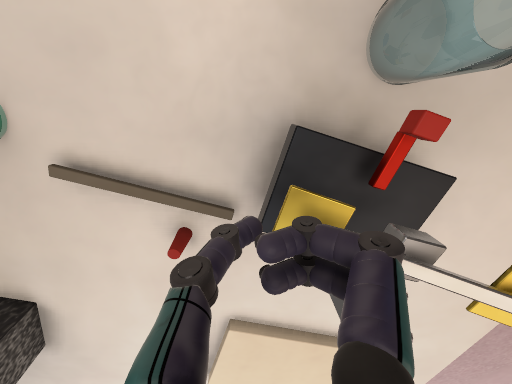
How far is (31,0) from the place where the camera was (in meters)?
0.176

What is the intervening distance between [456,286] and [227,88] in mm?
250

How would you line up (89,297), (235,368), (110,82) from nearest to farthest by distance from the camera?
(110,82) → (89,297) → (235,368)

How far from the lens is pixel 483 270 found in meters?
0.326

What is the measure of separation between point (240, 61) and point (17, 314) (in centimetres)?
51.5

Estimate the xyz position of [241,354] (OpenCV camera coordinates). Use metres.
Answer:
(-0.028, 0.317, 0.370)

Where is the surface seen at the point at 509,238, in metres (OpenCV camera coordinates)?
(0.402, 0.074, 0.300)

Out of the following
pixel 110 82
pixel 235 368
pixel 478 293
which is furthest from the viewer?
pixel 235 368

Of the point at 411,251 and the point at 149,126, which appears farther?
the point at 149,126

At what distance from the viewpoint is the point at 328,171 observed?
189mm

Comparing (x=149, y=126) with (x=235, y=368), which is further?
(x=235, y=368)

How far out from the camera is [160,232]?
28.0 cm

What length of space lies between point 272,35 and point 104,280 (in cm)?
42.5

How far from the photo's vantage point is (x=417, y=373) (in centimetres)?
45.6

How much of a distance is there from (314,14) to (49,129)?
31.6 centimetres

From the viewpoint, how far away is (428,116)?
0.138m

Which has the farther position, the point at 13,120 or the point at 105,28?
the point at 13,120

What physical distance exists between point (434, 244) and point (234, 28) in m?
0.249

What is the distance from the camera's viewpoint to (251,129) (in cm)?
22.6

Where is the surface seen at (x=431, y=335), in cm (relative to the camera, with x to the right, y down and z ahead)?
(36.8, 30.1, 39.7)

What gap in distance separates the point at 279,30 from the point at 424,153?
22.9 cm

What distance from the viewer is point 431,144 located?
238mm

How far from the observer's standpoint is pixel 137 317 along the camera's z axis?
0.353m
